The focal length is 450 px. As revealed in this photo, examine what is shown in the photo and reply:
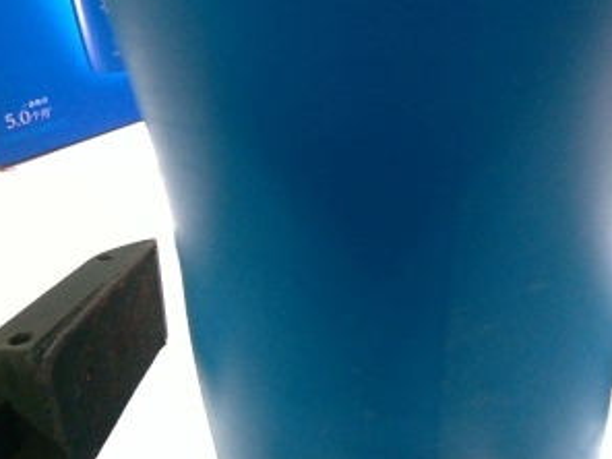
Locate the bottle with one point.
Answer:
(395,191)

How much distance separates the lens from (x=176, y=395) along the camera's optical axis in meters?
0.156

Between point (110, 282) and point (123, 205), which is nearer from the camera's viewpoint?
point (110, 282)

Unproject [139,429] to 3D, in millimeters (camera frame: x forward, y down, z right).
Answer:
(147, 65, -54)

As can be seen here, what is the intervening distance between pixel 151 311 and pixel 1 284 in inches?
7.04

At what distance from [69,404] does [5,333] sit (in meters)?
0.013

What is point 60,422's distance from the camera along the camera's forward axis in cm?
6.3

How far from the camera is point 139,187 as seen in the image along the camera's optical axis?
29.9cm

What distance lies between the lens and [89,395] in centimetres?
6.9

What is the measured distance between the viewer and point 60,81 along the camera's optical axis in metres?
0.354

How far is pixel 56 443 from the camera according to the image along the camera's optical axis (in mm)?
63

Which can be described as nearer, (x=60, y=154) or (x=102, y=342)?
(x=102, y=342)

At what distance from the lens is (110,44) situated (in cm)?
37.1

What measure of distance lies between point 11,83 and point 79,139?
0.204ft

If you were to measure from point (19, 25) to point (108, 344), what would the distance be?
13.43 inches

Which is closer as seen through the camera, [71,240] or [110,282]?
[110,282]

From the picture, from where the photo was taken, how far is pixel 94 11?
0.353 meters

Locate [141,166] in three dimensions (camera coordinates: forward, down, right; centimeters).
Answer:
(32.7, -4.5, -11.7)
